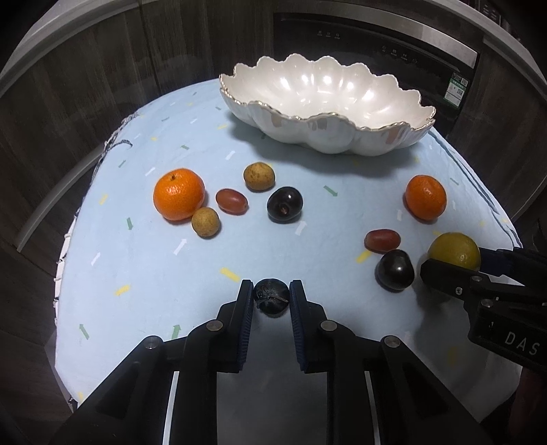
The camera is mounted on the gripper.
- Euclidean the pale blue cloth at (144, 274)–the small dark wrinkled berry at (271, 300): 4.1 in
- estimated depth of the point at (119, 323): 4.7 in
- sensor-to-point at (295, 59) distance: 11.1 in
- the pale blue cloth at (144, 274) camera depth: 5.6 in
